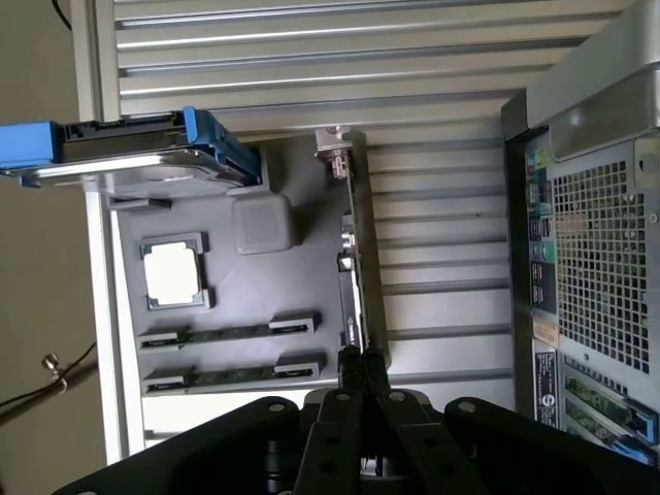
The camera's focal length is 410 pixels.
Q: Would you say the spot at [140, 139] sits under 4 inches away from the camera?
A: no
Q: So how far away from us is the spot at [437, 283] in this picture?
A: The camera is 13.6 inches from the spot at [437, 283].
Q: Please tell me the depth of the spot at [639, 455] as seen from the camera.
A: The camera is 8.6 inches from the spot at [639, 455].
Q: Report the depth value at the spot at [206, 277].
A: Close to 13.5 inches.
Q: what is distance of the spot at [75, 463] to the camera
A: The spot at [75, 463] sits about 49.2 inches away.
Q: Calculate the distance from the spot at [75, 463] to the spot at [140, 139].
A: They're about 57.3 inches apart.
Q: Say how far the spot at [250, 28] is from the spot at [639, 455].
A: Close to 15.9 inches.
